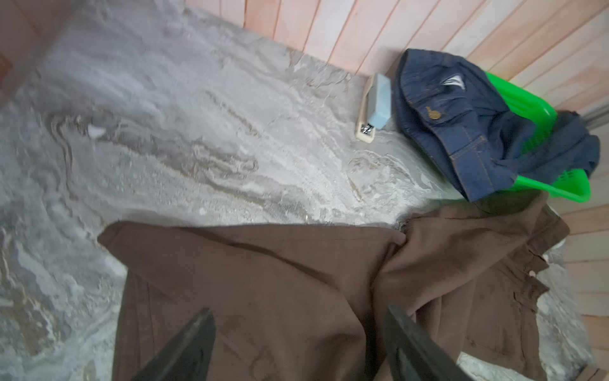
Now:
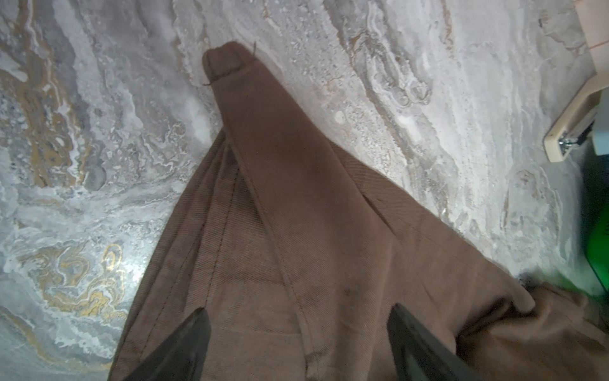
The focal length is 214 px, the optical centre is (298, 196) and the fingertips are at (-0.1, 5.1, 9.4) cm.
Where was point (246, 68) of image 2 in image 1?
[120, 231]
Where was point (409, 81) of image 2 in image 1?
[238, 166]
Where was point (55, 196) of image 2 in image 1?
[44, 356]
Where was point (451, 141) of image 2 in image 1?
[287, 177]
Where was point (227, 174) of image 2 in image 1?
[140, 283]
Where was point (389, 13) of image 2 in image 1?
[207, 143]
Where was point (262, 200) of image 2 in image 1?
[164, 287]
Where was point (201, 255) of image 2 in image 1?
[141, 339]
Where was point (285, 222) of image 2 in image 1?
[186, 290]
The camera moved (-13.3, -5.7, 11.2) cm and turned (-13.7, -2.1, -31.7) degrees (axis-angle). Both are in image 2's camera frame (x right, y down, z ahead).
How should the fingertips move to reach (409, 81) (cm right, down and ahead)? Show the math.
Match in image 1: (238, 166)
Lens distortion: small
Corrected for the turn = (238, 166) rotated by (13.7, 2.1, 31.7) degrees = (282, 86)
Disparity in x = 282 - 409 = -127 px
Pixels from centre = 282 - 298 = -16 px
Depth = (focal length × move right - pixels from centre × move ahead) / disparity = (214 × (-13.3) - (-16) × 11.2) / (-127) = (-2846.2 - (-179.2)) / (-127) = -2667 / (-127) = 21.0 cm
Right of the camera ≈ 11.0 cm
Down from the camera ≈ -10.6 cm
From the fingertips = (right, down, depth) - fingertips = (11.0, -10.6, 21.0) - (-0.1, 5.1, 9.4) = (11.1, -15.7, 11.6) cm
Between the fingers? no
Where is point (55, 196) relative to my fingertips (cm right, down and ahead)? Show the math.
Match in image 1: (44, 356)
Lens distortion: small, but non-square pixels can throw off triangulation
Estimated depth ≈ 12.8 cm
Right of the camera = (x - centre x) × depth / focal length = (55 - 298) × 12.8 / 214 = -14.5 cm
Down from the camera = (y - centre y) × depth / focal length = (196 - 196) × 12.8 / 214 = 0.0 cm
From the fingertips = (right, down, depth) - fingertips = (-14.5, 0.0, 12.8) - (-0.1, 5.1, 9.4) = (-14.4, -5.1, 3.4) cm
Between the fingers? no
